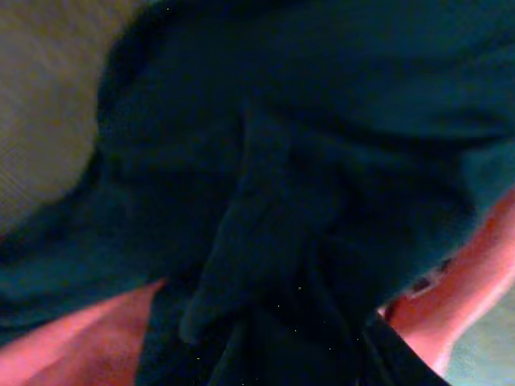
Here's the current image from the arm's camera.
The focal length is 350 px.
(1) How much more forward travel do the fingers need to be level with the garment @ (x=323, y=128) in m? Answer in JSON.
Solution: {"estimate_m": 0.055}
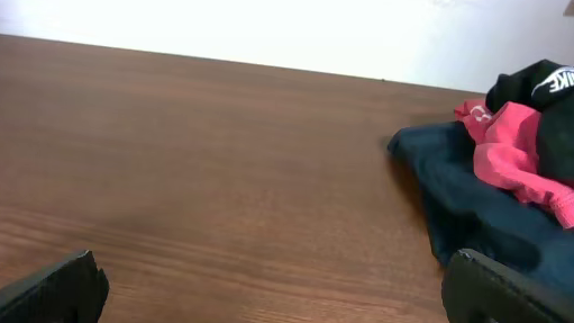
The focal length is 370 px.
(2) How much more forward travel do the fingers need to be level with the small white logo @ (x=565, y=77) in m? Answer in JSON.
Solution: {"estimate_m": 0.249}
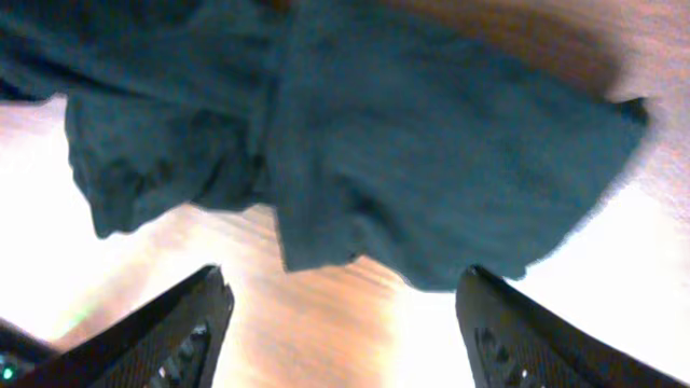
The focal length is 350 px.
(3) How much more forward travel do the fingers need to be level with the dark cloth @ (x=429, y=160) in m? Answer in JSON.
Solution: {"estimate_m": 0.073}
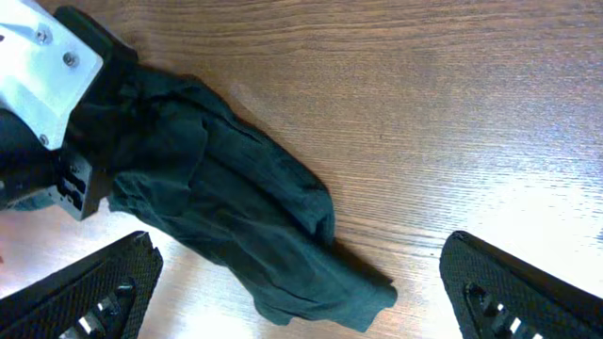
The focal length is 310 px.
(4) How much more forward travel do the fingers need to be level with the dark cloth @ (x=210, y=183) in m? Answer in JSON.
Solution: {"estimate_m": 0.186}
